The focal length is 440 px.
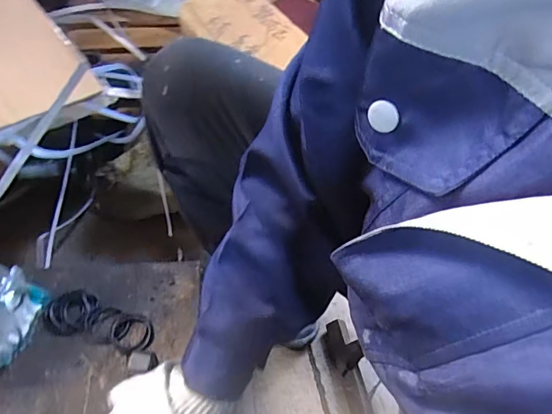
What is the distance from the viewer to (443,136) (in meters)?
0.189

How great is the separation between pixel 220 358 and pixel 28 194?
67.7 centimetres

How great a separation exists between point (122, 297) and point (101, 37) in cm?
82.3

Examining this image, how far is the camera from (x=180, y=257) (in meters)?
0.841

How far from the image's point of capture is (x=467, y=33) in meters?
0.163

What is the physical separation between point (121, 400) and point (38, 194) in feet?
2.004

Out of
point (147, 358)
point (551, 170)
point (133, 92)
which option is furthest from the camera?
point (133, 92)

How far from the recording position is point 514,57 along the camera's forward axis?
0.162m

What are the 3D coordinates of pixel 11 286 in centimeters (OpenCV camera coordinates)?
(-33.3, 10.0, 54.9)

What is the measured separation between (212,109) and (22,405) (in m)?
0.444

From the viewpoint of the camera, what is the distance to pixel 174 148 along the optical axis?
452 mm

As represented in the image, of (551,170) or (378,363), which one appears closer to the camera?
(551,170)

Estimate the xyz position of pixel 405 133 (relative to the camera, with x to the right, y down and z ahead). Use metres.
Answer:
(0.061, -0.035, 0.207)

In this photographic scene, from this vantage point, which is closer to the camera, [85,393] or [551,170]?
[551,170]

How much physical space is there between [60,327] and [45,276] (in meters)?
0.088

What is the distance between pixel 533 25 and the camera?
5.71 inches

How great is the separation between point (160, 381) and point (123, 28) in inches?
46.89

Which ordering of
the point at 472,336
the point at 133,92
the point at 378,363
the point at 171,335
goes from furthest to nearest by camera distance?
the point at 133,92, the point at 171,335, the point at 378,363, the point at 472,336

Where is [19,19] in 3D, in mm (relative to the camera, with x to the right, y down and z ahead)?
(-369, -270, 628)

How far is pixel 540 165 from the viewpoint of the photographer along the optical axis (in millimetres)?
166

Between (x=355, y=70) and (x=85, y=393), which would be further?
(x=85, y=393)

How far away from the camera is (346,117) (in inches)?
9.87

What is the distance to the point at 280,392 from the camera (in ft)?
2.266
